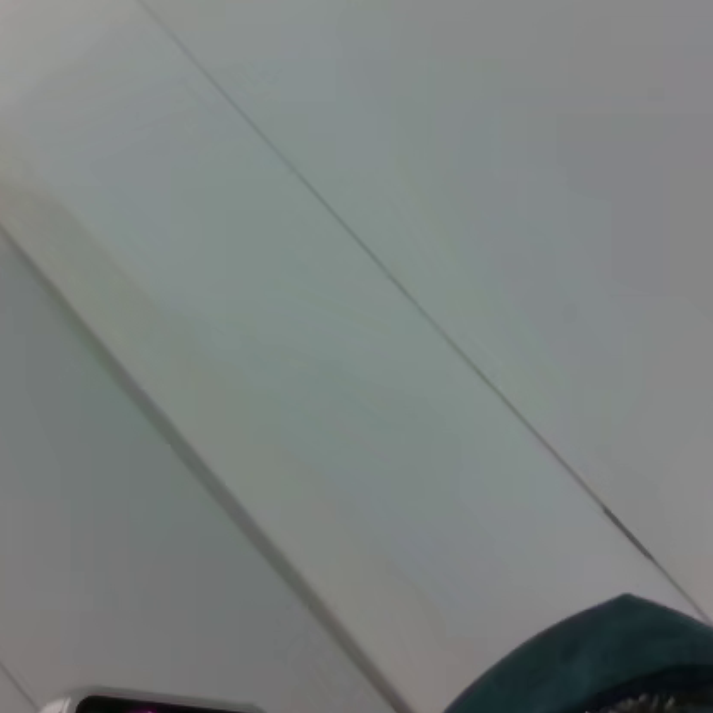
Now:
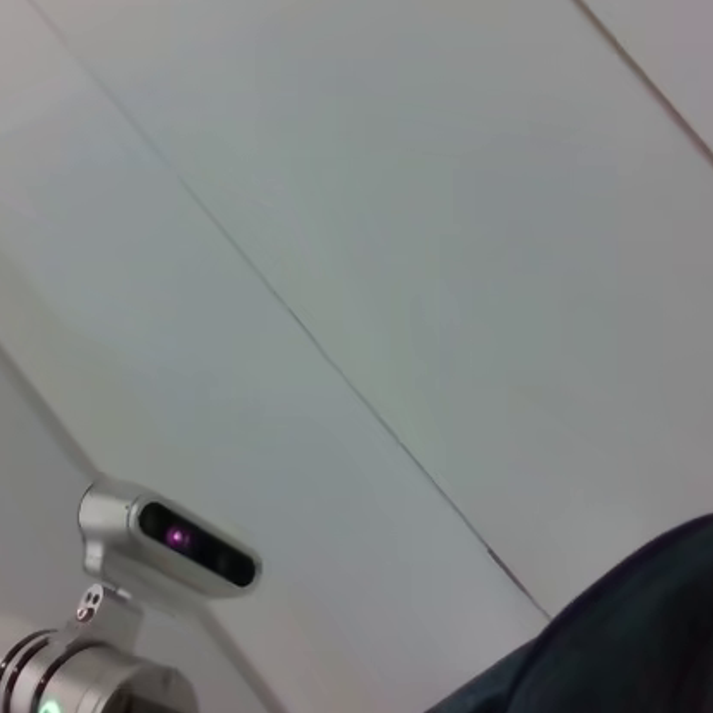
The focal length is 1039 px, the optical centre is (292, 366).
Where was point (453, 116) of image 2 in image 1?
[559, 0]
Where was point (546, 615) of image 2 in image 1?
[679, 588]
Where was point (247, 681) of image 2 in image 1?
[344, 648]
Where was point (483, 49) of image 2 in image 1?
out of view
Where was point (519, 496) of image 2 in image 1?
[645, 455]
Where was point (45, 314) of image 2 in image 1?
[115, 274]
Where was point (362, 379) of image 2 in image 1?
[455, 328]
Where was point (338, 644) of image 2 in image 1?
[439, 616]
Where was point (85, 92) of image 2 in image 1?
[133, 21]
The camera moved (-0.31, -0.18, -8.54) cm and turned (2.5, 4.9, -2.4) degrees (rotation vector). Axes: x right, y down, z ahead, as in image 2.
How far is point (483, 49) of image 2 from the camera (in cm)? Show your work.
Same point in image 1: out of view, so can't triangulate
Estimated depth ≈ 53.0 cm
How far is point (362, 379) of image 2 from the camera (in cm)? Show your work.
Same point in image 1: (455, 328)
Lens distortion: small
With the camera's turn undone = (455, 328) rotated by (-2.5, -4.9, 2.4) degrees = (365, 378)
Parallax in x = 365 - 362 = 3 px, too small to triangulate
Estimated depth ≈ 78.6 cm
